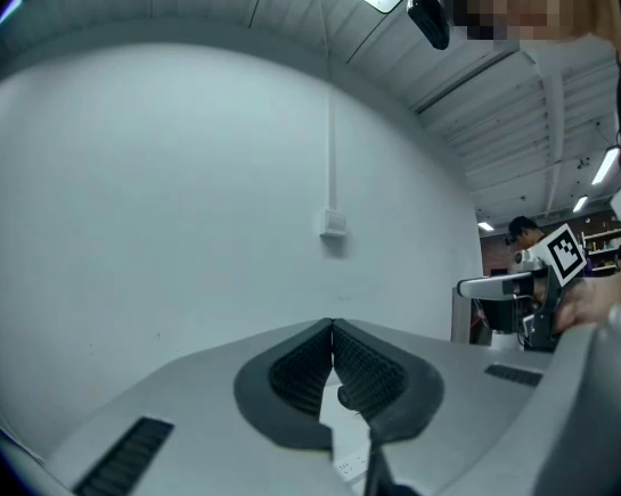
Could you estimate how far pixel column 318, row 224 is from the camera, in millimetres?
590 millimetres.
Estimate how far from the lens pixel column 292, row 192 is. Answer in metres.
0.560 metres.
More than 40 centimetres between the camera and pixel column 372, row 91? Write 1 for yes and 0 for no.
1
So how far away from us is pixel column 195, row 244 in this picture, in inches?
16.8 inches.
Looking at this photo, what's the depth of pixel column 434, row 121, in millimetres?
1037 millimetres.
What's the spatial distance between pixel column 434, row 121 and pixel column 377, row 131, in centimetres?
83.2 centimetres.
